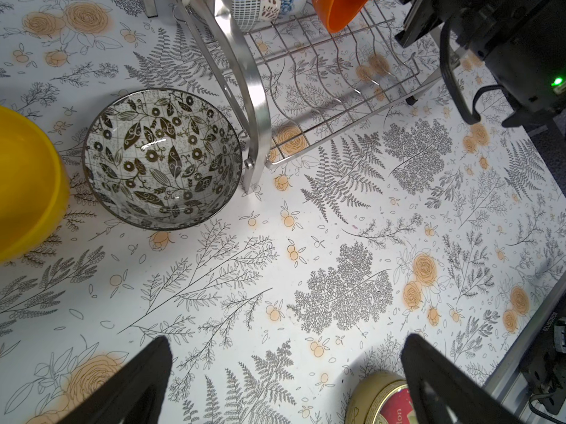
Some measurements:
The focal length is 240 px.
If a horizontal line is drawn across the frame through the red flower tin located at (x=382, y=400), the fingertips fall above it.
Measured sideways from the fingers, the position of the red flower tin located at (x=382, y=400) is 0.09 m right.
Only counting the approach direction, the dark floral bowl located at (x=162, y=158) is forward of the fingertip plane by 0.17 m.
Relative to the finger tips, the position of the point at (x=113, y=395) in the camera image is lower.
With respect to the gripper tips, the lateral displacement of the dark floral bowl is 0.12 m left.
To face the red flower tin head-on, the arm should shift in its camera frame down.
